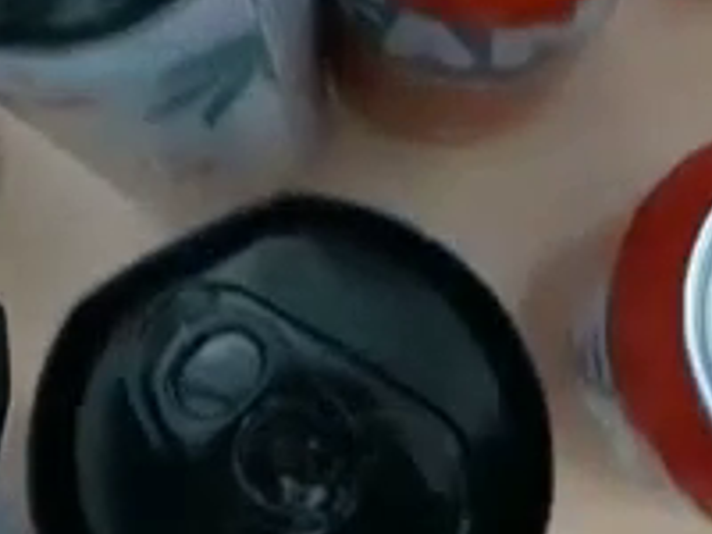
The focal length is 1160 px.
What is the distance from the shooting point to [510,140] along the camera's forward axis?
0.283 metres

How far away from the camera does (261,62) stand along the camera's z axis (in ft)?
0.547

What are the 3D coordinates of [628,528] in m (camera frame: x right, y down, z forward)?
(0.061, 0.058, 0.272)

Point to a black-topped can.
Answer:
(293, 457)

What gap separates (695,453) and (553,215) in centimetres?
12.4

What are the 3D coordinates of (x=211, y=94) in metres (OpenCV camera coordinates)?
(-0.021, -0.025, 0.161)

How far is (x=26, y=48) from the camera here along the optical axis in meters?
0.129

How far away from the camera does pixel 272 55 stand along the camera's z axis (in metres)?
0.168

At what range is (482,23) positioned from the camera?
0.184 metres

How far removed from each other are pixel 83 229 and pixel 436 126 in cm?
9.0

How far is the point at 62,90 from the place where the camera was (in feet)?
0.460

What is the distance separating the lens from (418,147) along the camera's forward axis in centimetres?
28.3

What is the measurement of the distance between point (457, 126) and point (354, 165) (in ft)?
0.109

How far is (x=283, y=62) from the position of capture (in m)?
0.179
